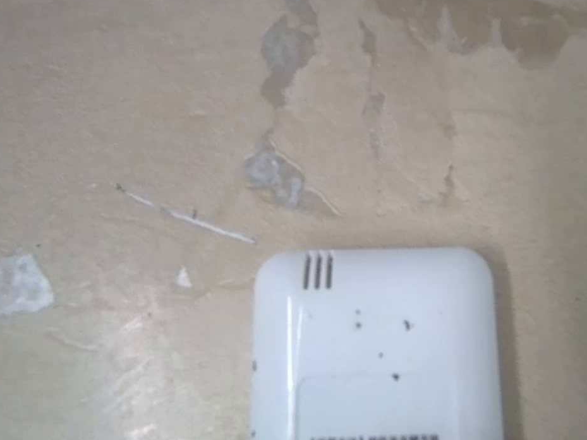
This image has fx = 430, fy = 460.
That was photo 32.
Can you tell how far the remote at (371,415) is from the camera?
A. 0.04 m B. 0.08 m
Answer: B
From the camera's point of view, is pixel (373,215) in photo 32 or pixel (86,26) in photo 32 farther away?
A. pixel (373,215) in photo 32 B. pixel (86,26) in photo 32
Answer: B
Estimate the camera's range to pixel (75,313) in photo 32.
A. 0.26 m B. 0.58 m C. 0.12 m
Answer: C
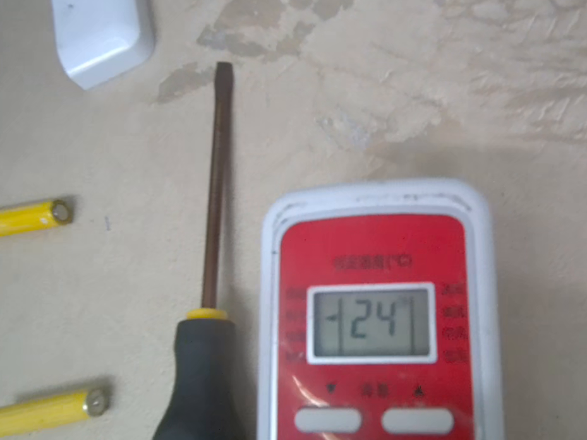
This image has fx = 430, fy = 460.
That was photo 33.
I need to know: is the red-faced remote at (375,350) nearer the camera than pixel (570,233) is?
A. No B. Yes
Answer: B
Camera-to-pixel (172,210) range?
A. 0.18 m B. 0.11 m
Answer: A
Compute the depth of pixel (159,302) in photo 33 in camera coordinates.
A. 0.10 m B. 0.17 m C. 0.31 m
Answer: B
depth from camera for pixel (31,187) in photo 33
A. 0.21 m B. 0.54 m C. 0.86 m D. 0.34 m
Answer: A
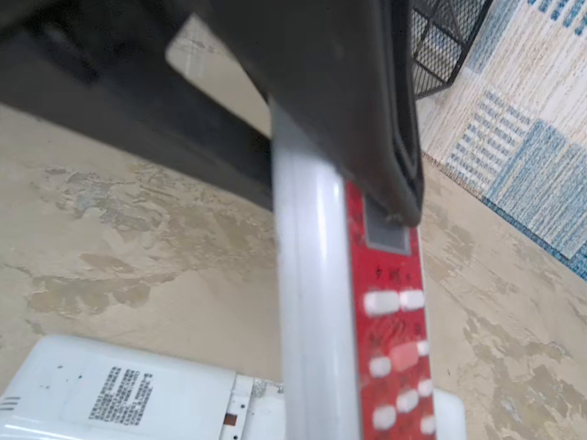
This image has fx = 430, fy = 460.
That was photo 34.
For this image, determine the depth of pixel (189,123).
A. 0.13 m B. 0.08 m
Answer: B
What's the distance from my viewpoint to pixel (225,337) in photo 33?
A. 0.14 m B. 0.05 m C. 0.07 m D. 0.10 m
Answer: A
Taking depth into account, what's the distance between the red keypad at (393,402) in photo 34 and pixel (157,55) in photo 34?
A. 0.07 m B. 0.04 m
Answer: A
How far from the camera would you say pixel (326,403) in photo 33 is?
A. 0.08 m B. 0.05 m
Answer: A
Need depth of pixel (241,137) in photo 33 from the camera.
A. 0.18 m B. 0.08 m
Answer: A
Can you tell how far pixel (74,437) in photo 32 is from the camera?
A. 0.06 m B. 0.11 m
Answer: B
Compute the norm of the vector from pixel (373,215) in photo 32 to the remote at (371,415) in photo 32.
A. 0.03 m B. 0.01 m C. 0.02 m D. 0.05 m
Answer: D
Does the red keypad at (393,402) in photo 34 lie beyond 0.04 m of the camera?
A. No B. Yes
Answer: B
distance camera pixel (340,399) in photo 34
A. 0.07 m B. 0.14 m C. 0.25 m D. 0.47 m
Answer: A
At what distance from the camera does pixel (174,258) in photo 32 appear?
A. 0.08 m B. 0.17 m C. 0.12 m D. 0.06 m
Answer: C
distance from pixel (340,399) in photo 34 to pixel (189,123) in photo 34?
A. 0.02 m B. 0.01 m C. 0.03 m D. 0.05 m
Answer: D
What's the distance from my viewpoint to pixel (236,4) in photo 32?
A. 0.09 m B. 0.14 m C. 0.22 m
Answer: B
